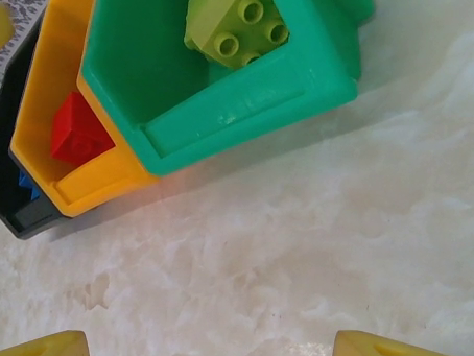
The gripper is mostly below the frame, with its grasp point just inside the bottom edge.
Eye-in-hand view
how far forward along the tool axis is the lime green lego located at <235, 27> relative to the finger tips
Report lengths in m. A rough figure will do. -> 0.11
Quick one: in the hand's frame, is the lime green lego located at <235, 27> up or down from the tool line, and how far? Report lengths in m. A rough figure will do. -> up by 0.06
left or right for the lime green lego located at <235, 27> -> right
